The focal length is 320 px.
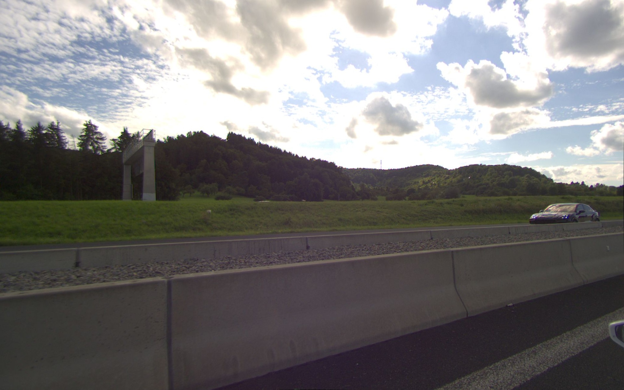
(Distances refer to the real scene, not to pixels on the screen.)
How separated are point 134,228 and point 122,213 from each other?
288 centimetres

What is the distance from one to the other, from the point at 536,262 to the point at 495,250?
3.99ft

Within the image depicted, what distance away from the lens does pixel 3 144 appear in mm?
59609

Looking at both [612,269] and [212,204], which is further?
[212,204]

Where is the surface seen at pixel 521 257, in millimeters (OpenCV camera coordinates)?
(3400, 952, 5244)

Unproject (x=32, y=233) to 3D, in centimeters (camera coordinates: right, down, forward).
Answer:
(-1419, 173, 1613)

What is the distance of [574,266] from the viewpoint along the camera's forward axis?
6103 millimetres

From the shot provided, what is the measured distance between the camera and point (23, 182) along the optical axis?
6117cm

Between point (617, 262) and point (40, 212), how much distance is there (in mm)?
25803

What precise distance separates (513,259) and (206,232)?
15.4 meters

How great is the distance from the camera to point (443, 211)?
34924 mm

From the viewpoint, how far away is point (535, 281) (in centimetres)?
520

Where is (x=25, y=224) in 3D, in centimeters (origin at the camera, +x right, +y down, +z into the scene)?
(-1531, 136, 1697)

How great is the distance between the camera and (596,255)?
6747 millimetres

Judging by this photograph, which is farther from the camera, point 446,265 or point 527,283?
point 527,283

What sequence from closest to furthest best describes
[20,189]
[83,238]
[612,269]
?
[612,269] → [83,238] → [20,189]

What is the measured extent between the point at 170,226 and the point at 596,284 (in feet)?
65.1

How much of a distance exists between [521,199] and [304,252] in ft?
177

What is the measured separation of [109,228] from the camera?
59.0 ft

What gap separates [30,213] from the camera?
1860 centimetres

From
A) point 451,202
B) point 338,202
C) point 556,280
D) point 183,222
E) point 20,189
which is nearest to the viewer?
point 556,280

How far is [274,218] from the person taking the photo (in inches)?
949

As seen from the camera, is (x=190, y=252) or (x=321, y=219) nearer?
(x=190, y=252)
